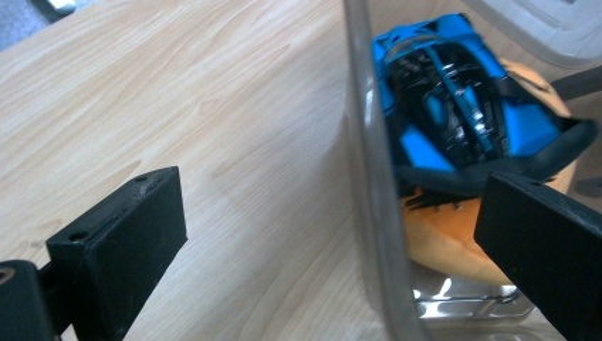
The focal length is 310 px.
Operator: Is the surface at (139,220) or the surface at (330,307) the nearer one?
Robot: The surface at (139,220).
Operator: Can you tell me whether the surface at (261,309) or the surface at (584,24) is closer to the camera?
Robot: The surface at (261,309).
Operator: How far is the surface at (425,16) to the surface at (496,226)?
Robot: Around 30.9 cm.
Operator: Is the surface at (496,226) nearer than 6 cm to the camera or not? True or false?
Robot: False.
